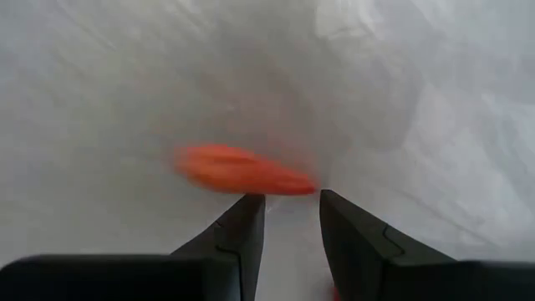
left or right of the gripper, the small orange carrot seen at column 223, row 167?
left

